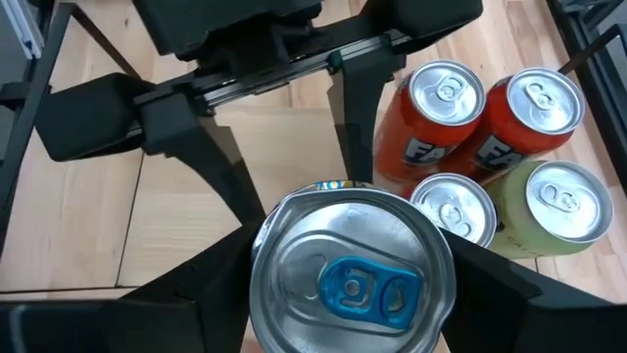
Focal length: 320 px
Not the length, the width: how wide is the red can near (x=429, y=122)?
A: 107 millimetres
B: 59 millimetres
B: 59 millimetres
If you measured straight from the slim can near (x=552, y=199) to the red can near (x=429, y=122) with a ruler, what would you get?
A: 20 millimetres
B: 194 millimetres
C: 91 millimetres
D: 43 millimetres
C: 91 millimetres
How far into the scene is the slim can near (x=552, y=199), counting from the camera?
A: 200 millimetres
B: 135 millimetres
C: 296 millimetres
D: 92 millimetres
A: 200 millimetres
